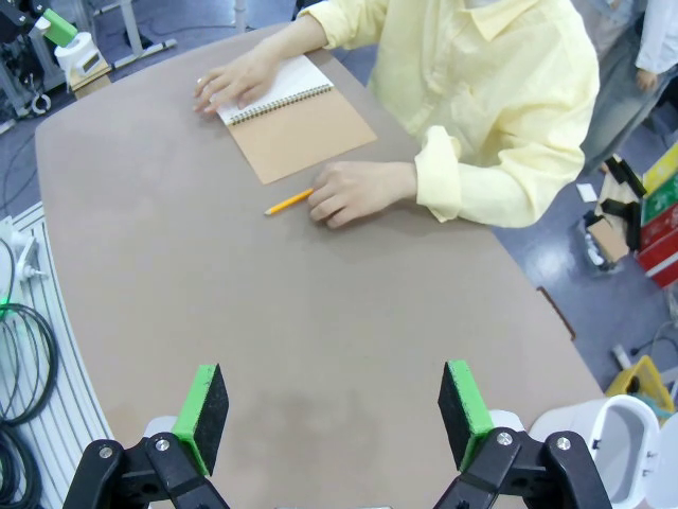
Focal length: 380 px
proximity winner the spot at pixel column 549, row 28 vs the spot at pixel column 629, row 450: The spot at pixel column 629, row 450.
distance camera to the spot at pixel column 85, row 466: 7cm.
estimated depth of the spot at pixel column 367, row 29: 68cm.
